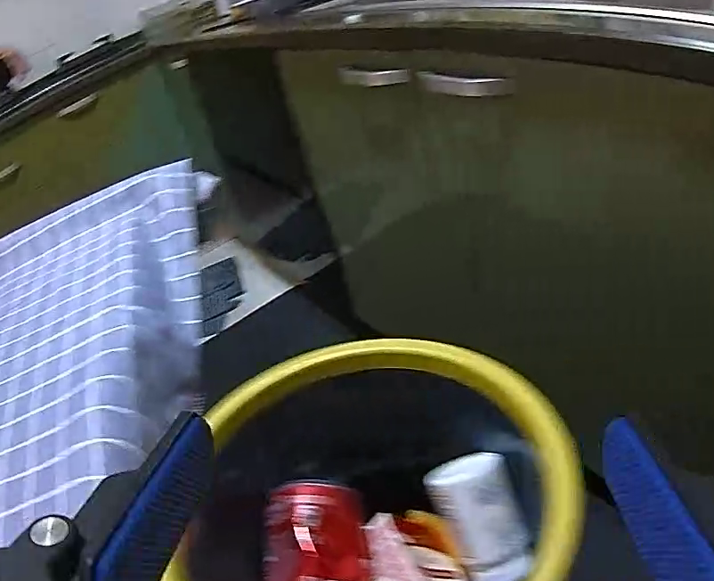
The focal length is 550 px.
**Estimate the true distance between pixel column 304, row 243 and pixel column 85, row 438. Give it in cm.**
156.2 cm

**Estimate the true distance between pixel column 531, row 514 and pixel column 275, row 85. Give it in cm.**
94.8 cm

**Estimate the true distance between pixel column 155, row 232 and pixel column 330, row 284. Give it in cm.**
110.3 cm

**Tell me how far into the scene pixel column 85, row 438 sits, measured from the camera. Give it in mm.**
288 mm

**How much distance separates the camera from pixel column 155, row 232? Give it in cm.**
51.7 cm

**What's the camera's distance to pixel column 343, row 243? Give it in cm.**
115.7 cm

